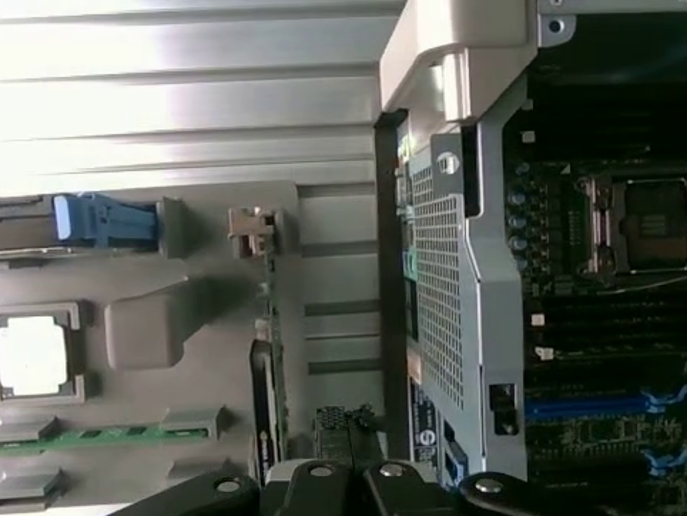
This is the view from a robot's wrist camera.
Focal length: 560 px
[request] is the point at (432,297) closer than 50 cm to the camera
Write 1 for yes and 0 for no.
[reply] 1
[request] is the point at (305,54) closer than 20 cm to the camera
Write 1 for yes and 0 for no.
[reply] 0
[request] is the point at (153,121) closer than 17 cm to the camera
Write 1 for yes and 0 for no.
[reply] 0
